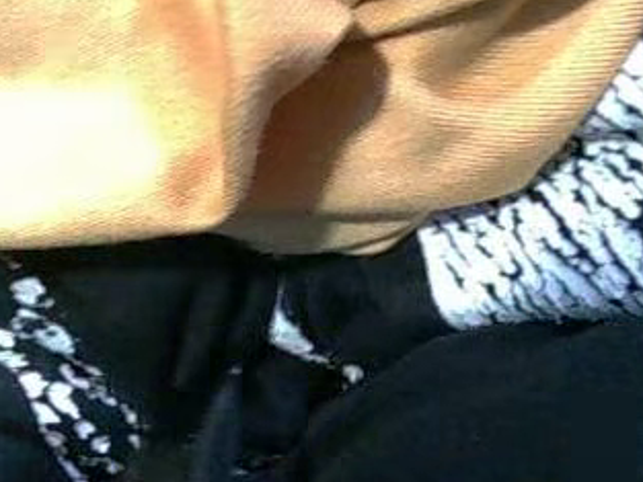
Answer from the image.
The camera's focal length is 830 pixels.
the tan-orange shirt seen at (64, 29) camera depth (m)	0.074
the spot at pixel (578, 140) camera depth (m)	0.086
the spot at pixel (66, 109) camera depth (m)	0.078
the spot at pixel (31, 437) camera depth (m)	0.093
the spot at pixel (25, 446) camera depth (m)	0.093
the spot at pixel (132, 101) camera depth (m)	0.076
the spot at pixel (58, 76) distance from lens (m)	0.077
